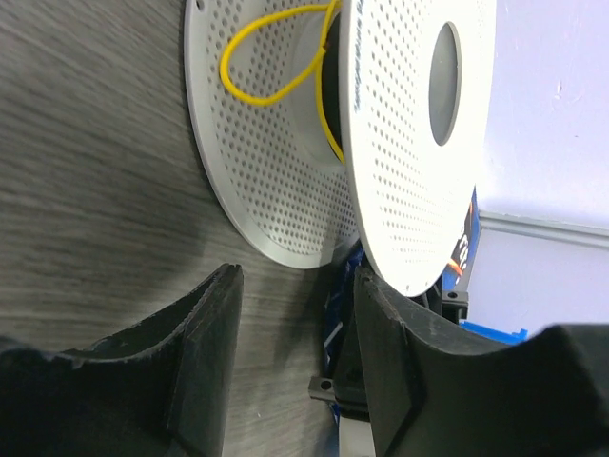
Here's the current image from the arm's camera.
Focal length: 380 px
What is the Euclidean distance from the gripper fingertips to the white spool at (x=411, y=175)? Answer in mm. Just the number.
62
